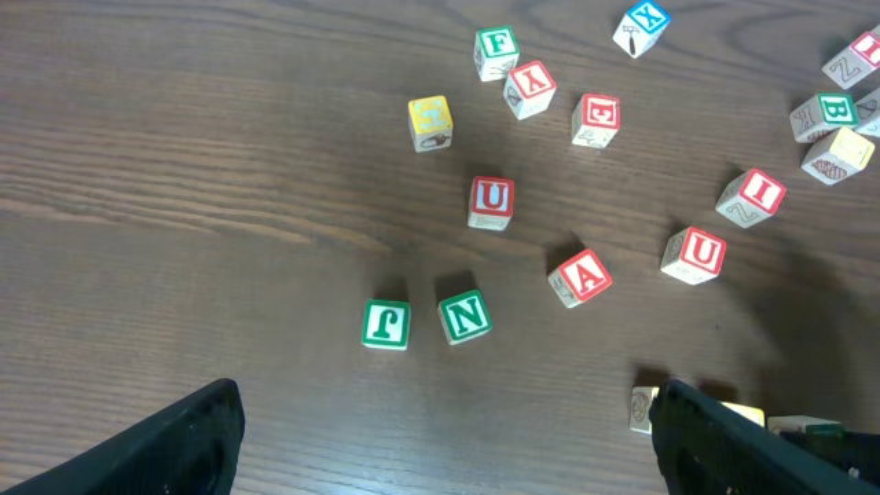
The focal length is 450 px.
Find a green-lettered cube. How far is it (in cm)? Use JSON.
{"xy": [387, 316], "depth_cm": 30.2}
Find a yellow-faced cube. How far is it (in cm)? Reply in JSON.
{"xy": [429, 109], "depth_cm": 35.0}
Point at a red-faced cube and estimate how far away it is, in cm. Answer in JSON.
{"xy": [579, 279], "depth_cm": 31.6}
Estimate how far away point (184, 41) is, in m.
0.396
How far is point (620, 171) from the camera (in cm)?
37.7
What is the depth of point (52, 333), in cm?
31.7
